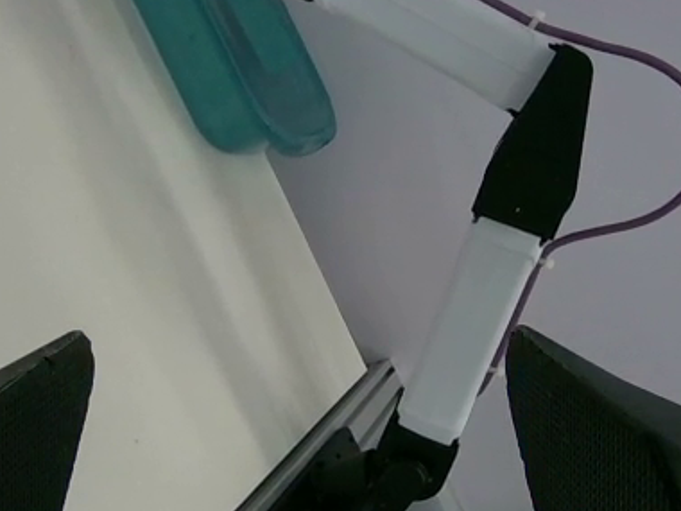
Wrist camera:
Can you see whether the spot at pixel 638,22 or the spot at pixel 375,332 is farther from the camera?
The spot at pixel 375,332.
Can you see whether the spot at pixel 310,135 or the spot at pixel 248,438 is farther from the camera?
The spot at pixel 310,135.
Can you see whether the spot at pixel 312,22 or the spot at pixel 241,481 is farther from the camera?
The spot at pixel 312,22.
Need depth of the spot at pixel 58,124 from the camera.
55.6 cm.
